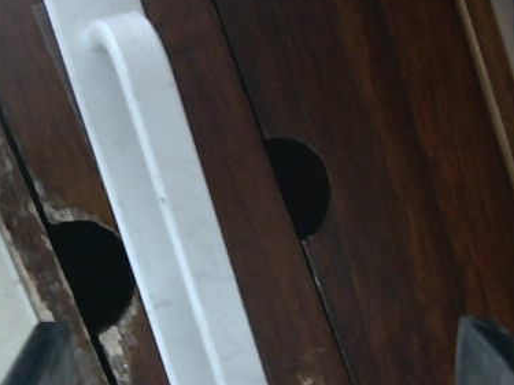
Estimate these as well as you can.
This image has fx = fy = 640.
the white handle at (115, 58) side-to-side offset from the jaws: Left 40 millimeters
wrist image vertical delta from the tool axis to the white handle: Up 63 millimeters
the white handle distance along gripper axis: 30 millimeters
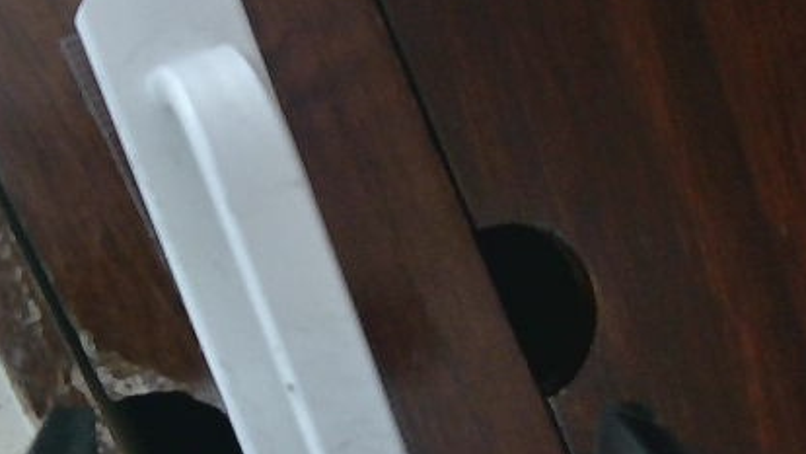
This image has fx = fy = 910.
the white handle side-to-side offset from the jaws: Left 33 millimeters
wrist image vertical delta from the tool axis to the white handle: Up 67 millimeters
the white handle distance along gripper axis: 19 millimeters
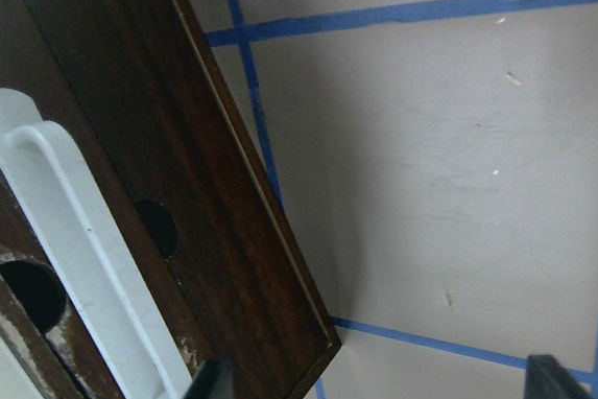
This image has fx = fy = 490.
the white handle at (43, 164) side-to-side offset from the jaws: Left 155 millimeters
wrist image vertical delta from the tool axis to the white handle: Up 61 millimeters
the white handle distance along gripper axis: 82 millimeters
